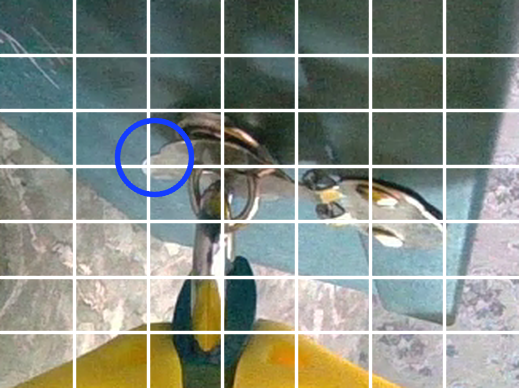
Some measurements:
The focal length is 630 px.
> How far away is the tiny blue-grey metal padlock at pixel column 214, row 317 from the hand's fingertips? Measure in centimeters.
1.0
